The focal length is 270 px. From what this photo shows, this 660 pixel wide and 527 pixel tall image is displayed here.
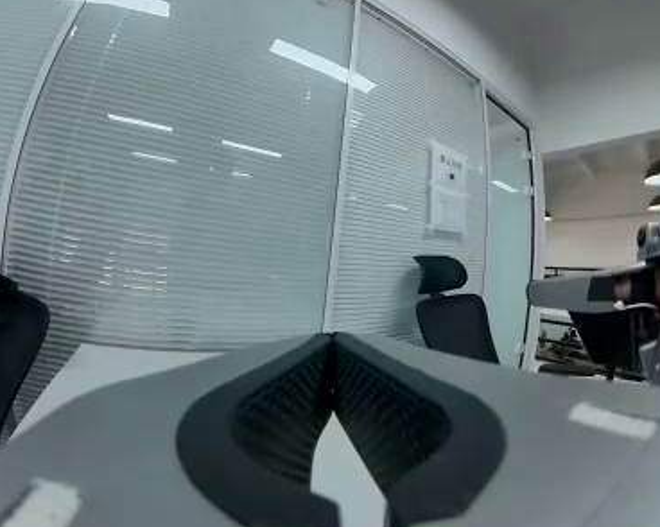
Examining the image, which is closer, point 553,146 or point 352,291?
point 352,291

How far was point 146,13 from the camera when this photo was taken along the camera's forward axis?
564 mm

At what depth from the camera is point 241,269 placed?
0.87 meters

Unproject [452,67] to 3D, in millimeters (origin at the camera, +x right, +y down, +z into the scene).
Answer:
(804, -1231, 1343)

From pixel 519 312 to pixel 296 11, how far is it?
2.60 meters

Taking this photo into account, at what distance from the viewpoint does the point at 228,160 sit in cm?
80.2

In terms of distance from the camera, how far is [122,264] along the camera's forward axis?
69.3cm

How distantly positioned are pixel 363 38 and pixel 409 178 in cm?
72.9

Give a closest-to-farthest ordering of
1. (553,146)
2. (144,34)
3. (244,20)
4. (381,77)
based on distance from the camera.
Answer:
(144,34) → (244,20) → (381,77) → (553,146)

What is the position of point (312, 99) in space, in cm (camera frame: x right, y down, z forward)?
(-7.0, -62.9, 91.5)

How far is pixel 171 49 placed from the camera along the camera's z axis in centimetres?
63.9

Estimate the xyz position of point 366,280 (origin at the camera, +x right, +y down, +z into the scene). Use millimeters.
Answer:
(151, 72, 1128)

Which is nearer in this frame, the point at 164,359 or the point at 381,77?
the point at 164,359

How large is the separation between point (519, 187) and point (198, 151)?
2.35m

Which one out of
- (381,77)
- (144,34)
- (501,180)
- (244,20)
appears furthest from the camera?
(501,180)

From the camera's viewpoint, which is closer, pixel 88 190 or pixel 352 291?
pixel 88 190

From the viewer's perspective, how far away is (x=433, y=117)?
126.1 centimetres

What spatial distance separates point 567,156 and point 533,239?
96.6 centimetres

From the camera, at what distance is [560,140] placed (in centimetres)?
192.3

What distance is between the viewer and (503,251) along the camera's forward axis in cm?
178.3

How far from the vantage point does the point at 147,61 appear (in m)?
0.61

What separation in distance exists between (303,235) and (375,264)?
13.90 inches

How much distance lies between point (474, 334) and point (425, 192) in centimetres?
70.9
